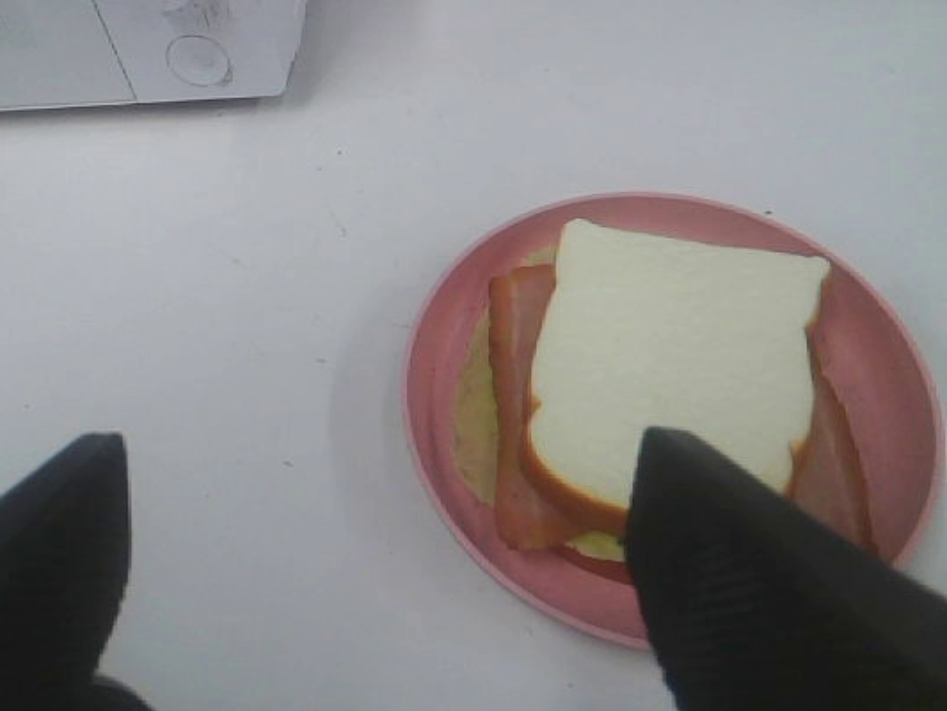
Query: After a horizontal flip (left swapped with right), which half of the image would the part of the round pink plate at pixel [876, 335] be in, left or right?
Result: Left.
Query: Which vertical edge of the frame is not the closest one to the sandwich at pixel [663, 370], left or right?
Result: Left.
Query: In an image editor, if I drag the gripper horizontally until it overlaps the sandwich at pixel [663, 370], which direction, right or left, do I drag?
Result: Right.
